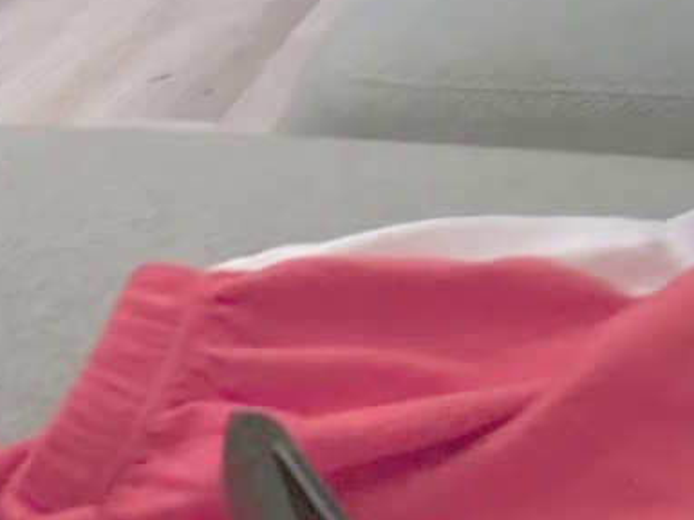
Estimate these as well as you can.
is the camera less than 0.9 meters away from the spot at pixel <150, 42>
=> No
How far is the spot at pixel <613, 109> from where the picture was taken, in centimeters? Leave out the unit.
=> 50.0
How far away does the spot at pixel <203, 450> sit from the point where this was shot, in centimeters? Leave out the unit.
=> 16.9
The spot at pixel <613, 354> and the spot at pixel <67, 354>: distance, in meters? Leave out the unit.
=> 0.132
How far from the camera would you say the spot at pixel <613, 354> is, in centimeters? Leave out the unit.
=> 20.3
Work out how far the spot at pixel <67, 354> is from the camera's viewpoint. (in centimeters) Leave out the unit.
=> 24.3
